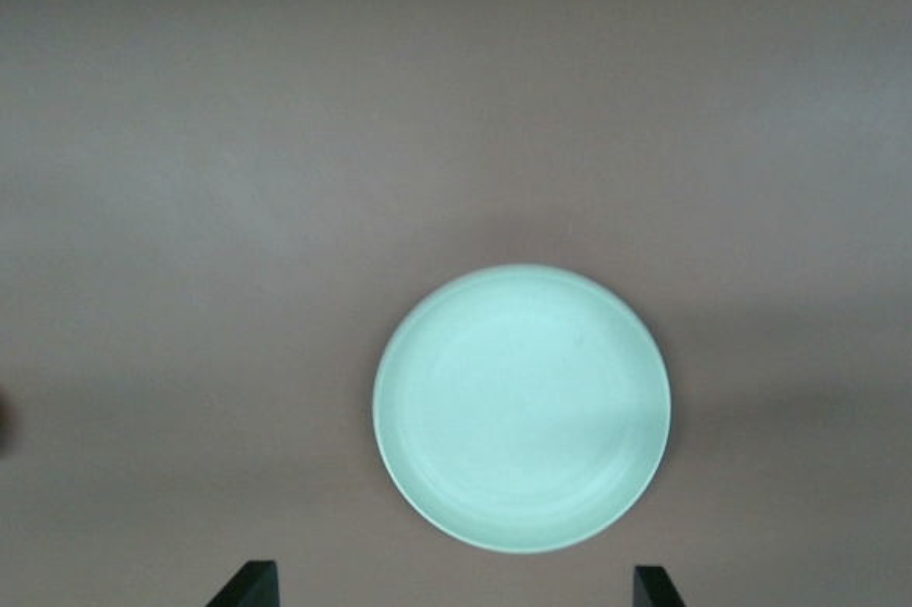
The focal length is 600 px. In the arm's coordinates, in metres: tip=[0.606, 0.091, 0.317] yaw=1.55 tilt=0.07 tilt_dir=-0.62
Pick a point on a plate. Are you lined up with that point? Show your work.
Plate: pixel (522, 387)
Spot straight below the gripper: (499, 363)
Offset right in the image ≈ 0.017 m
Offset up in the image ≈ -0.020 m
Image right, in the arm's axes = (cos(yaw), sin(yaw)) = (cos(1.55), sin(1.55)) = (0.021, 1.000)
Image up, in the arm's axes = (-sin(yaw), cos(yaw)) = (-1.000, 0.021)
Move = offset right * image right + offset up * image up = 0.017 * (0.021, 1.000) + (-0.020) * (-1.000, 0.021) = (0.020, 0.017) m
Goal = tip + move = (0.606, 0.091) + (0.020, 0.017) = (0.626, 0.108) m
Length of the move = sqrt(0.020^2 + 0.017^2) = 0.026 m
Lined up (within 0.02 m)? 0.026 >= 0.02, so no
